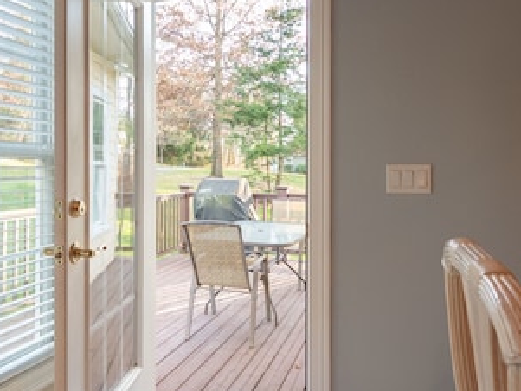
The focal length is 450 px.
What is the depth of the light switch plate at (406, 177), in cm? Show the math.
Endpoints: (385, 179), (432, 179)
True size ≈ 17.6 cm
Size in the image = 432 − 385 = 47 px
Distance = focal length × true size / size in the image = 450 × 17.6 / 47 = 168.5 cm
